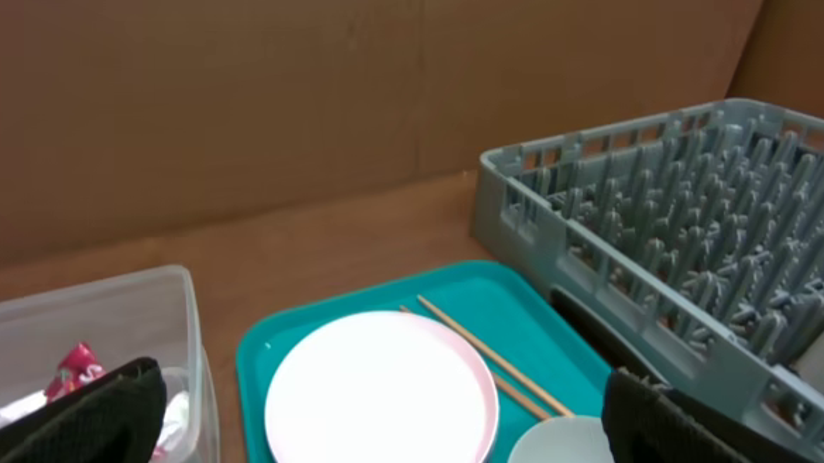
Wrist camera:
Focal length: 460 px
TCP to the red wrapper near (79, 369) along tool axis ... 0.16 meters
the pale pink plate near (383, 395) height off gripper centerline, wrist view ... 0.23 meters down
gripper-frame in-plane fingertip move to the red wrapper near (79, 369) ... 0.21 meters left, 0.15 meters down
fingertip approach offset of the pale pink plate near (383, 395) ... 0.21 meters
